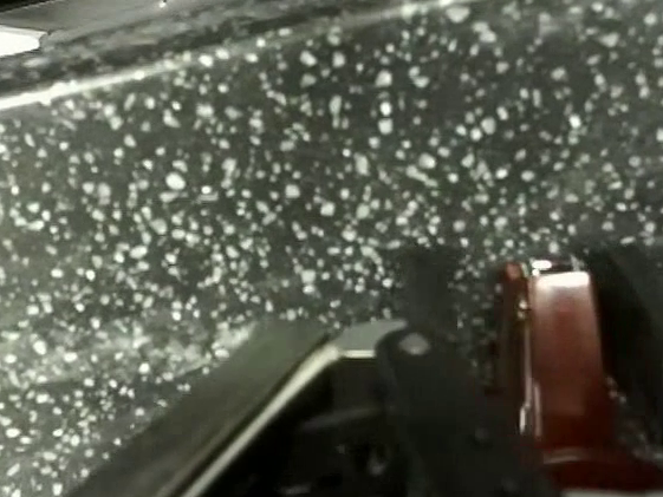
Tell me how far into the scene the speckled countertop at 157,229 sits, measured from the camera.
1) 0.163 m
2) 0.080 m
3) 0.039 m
1)

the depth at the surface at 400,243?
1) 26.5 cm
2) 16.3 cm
2)

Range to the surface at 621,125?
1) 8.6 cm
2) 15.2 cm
2)

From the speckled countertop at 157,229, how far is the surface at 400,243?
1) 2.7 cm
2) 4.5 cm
2)

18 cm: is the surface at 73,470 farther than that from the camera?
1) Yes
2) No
2)

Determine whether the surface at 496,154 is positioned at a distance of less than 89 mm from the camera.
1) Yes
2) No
2)

